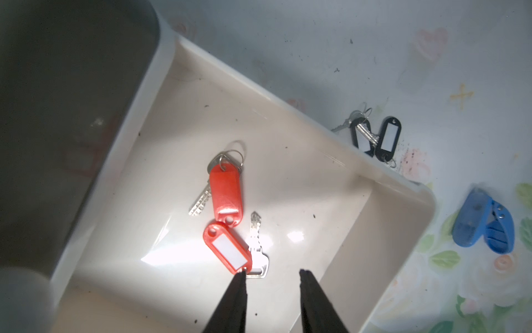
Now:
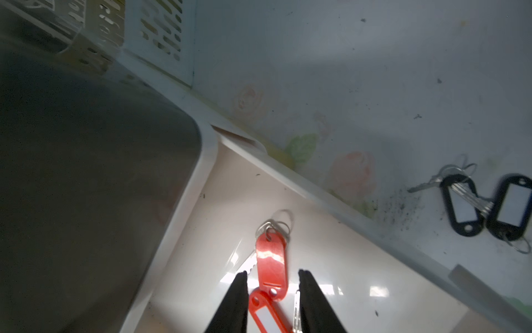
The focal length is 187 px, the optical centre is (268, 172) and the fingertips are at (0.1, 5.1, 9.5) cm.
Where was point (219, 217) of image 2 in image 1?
[161, 157]
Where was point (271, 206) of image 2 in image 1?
[223, 139]
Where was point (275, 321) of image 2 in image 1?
[233, 244]
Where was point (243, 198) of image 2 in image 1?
[191, 132]
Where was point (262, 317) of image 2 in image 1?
[219, 245]
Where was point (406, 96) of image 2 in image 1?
[329, 51]
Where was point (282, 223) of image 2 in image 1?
[236, 152]
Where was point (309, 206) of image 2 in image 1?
[262, 134]
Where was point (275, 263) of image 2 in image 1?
[230, 192]
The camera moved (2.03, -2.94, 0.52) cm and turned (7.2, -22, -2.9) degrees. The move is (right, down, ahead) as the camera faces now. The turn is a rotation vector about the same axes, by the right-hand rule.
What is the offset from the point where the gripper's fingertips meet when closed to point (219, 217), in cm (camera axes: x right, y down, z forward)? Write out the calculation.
In image 1: (161, 157)
Lens distortion: small, but non-square pixels can throw off triangulation
Depth by eye ≈ 15.6 cm
Right of the camera ≈ -4.1 cm
Down from the camera ≈ 3.5 cm
From the fingertips = (right, down, depth) - fingertips = (-4.1, 3.5, 15.6) - (0.1, 5.1, 9.5) = (-4.2, -1.6, 6.1) cm
Between the fingers? no
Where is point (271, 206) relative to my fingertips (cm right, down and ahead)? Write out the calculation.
In image 1: (223, 139)
Lens distortion: small, but non-square pixels can throw off triangulation
Depth by eye ≈ 14.1 cm
Right of the camera ≈ 0.3 cm
Down from the camera ≈ 2.4 cm
From the fingertips = (right, down, depth) - fingertips = (0.3, 2.4, 14.1) - (0.1, 5.1, 9.5) = (0.2, -2.7, 4.6) cm
Between the fingers? no
